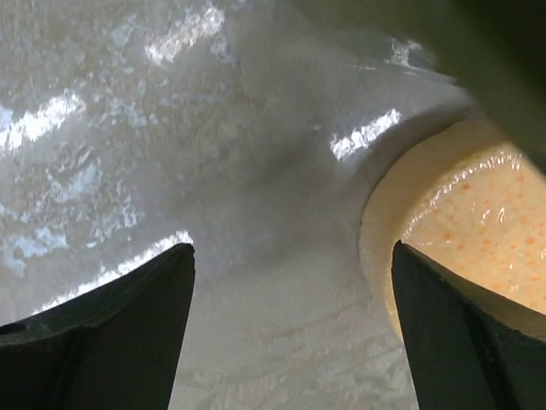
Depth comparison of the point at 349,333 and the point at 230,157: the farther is the point at 349,333.
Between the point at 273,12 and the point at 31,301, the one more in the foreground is the point at 273,12.
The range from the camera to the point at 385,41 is 168 mm.
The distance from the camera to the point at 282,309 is 208 mm.
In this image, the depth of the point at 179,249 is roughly 131 mm.
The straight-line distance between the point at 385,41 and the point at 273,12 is 47 mm.
